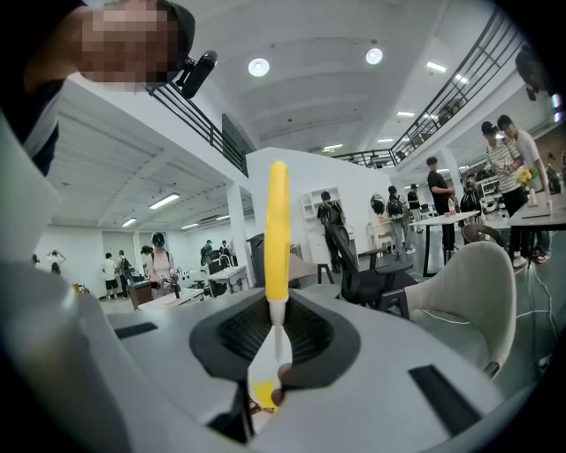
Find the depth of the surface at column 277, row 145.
6.11 m

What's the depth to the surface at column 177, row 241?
5.34 m

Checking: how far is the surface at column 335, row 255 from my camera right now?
2.50 m

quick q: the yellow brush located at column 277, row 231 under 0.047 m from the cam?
no

